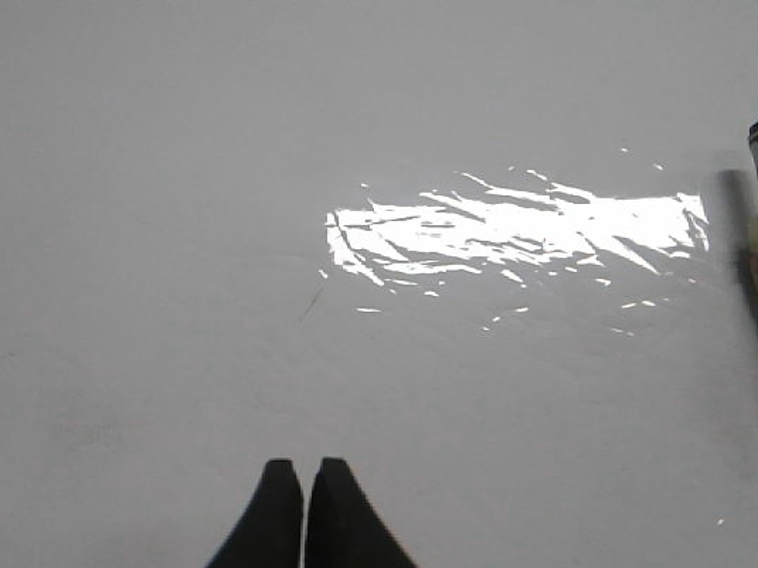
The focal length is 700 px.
Q1. How far does the faint thin scratch at column 315, row 300 sit from the gripper fingertips, in cm? Leave out the unit.
A1. 17.5

Q2. How far does the bare whiteboard at column 136, row 213 sit from the gripper fingertips, in cm? Leave out the unit.
A2. 21.2

